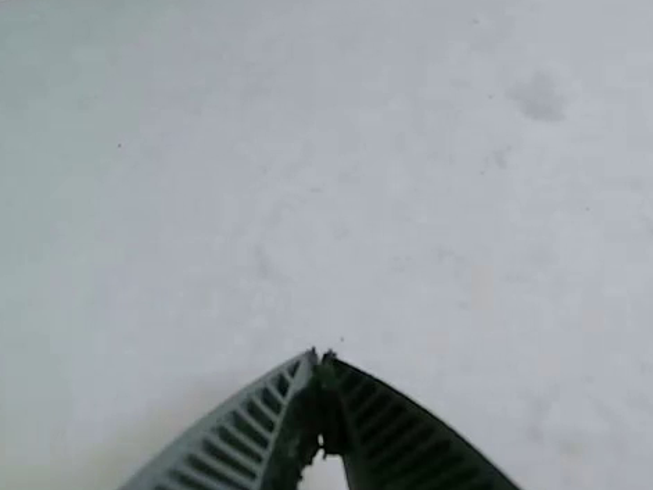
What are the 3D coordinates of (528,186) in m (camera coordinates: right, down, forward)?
(0.059, -0.017, 0.180)

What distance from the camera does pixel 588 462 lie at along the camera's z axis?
138 mm

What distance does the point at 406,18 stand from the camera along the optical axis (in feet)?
0.729

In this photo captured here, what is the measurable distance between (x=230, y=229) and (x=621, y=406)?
111mm

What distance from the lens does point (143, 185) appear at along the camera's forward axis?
0.192 metres

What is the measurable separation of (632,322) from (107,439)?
5.17 inches

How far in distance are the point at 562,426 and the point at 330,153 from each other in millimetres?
101

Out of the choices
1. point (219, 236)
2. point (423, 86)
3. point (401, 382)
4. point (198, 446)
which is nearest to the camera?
point (198, 446)

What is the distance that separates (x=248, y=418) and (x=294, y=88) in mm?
130

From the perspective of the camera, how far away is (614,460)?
0.453ft

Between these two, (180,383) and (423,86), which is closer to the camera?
(180,383)

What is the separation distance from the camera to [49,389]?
0.159 metres

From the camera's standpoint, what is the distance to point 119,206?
188 mm

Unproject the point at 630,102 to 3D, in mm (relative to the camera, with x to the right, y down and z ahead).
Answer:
(96, -45, 194)

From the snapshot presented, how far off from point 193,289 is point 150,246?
0.020 metres

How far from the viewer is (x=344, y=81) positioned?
209 millimetres

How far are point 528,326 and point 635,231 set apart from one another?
0.043m

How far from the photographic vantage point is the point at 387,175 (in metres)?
0.186

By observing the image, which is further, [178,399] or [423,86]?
[423,86]

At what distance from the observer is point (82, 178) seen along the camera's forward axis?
0.640ft

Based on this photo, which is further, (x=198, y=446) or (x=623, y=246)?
(x=623, y=246)

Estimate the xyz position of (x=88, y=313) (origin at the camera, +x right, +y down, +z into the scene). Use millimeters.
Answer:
(-63, 18, 170)

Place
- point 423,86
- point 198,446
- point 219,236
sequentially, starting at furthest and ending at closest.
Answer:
point 423,86 > point 219,236 > point 198,446
